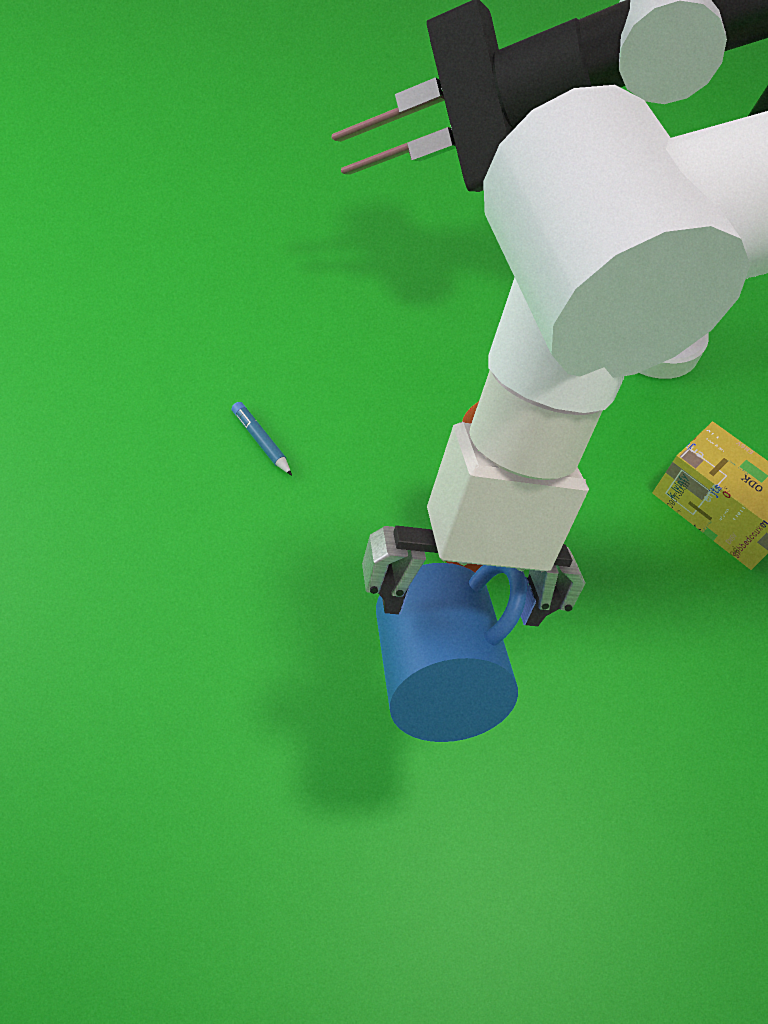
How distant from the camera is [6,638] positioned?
730 millimetres

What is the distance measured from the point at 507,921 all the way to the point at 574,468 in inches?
16.71

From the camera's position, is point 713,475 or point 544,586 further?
point 713,475

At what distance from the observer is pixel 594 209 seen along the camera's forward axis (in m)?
0.301

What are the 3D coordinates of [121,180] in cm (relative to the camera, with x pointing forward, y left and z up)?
(107.1, 35.8, 45.2)

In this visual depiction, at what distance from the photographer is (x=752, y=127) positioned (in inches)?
12.25

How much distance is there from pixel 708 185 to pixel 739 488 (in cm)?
53.1

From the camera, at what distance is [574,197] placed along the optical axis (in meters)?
0.309

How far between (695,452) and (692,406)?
149mm

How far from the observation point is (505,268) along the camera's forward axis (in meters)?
1.026

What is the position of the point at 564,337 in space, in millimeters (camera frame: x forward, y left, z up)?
(324, -74, 72)

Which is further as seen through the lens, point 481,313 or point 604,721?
point 481,313

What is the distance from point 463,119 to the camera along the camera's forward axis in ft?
2.404

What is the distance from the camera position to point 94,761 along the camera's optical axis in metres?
0.678

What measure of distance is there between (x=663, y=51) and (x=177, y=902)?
0.801m

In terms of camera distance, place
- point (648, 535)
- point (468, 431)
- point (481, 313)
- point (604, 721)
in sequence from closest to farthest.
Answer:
point (468, 431)
point (604, 721)
point (648, 535)
point (481, 313)

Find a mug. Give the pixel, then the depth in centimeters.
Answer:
[450,653], 44.8 centimeters

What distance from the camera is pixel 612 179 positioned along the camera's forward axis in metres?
0.304
